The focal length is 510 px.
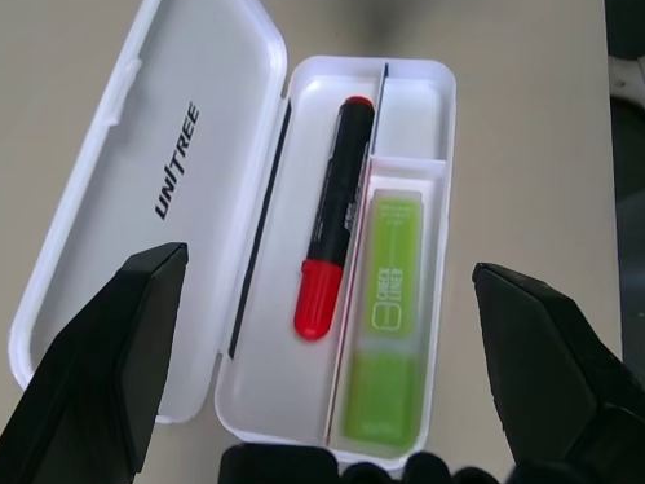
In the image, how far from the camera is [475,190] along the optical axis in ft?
0.829

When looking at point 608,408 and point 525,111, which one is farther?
point 525,111

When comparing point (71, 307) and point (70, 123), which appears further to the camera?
point (70, 123)

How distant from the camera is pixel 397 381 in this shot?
0.206 m

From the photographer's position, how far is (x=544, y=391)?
91 mm

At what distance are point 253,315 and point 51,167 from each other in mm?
157

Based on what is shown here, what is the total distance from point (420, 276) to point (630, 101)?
1157mm

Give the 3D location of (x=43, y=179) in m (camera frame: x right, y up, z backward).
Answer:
(-0.160, 0.036, -0.284)

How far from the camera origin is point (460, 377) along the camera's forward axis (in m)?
0.216

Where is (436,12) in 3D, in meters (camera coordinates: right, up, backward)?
(0.066, 0.135, -0.304)

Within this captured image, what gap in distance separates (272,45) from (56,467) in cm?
24.3

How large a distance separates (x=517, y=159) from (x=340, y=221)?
0.315 ft

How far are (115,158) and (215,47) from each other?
0.272 ft

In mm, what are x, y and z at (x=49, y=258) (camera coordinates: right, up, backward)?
(-84, -5, -152)

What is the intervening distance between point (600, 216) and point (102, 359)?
23.1cm

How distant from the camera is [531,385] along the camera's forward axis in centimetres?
9.4

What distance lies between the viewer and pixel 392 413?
0.202 m

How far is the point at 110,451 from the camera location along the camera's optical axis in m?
0.081

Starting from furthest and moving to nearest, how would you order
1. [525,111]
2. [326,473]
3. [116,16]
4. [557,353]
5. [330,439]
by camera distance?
[116,16]
[525,111]
[330,439]
[557,353]
[326,473]

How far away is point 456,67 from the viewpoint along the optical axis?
285 mm

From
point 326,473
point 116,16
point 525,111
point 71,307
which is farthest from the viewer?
point 116,16

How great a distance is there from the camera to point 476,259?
0.238 meters

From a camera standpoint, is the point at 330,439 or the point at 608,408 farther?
the point at 330,439
